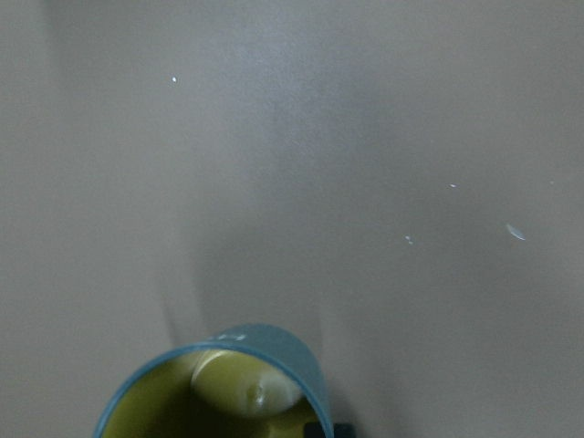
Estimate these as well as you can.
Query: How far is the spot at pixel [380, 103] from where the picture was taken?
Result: Roughly 12.1 inches.
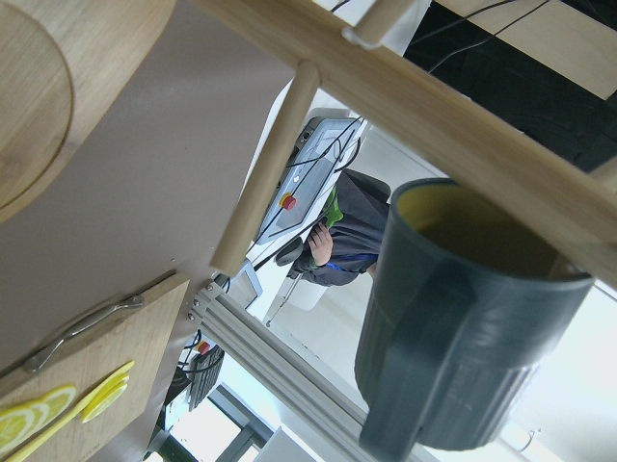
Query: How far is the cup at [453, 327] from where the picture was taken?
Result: Roughly 5.8 inches.
